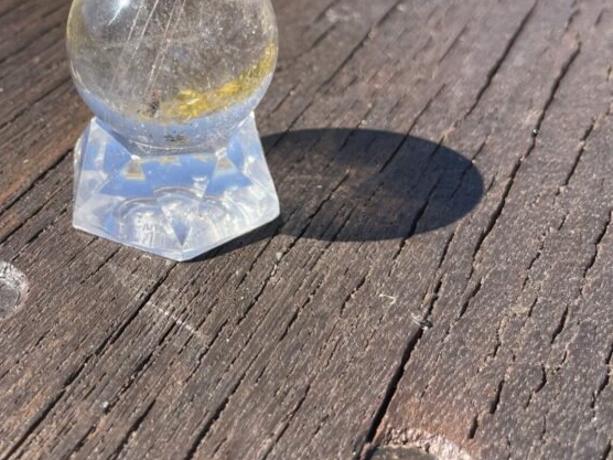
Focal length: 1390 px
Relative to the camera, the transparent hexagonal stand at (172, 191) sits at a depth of 174 mm.
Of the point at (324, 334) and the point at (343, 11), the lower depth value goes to the point at (324, 334).
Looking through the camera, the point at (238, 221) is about 172 mm away.
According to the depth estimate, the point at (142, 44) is 161 mm from the camera.
